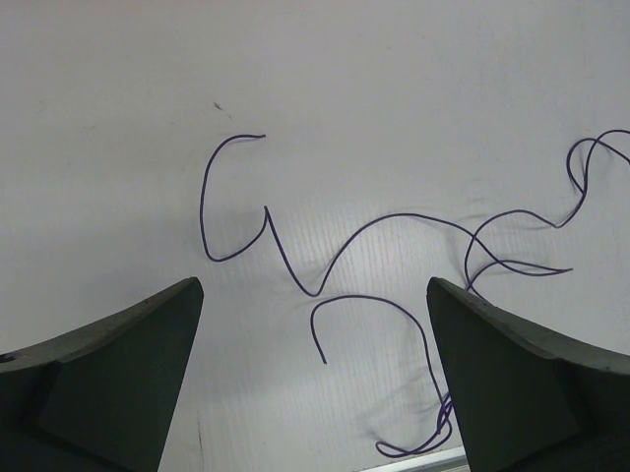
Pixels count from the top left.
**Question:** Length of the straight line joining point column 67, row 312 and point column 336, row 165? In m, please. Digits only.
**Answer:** 0.205

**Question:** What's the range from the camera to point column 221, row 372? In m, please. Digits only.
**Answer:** 0.262

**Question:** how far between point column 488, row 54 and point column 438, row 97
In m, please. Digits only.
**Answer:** 0.057

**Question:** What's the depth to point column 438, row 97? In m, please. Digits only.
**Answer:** 0.293

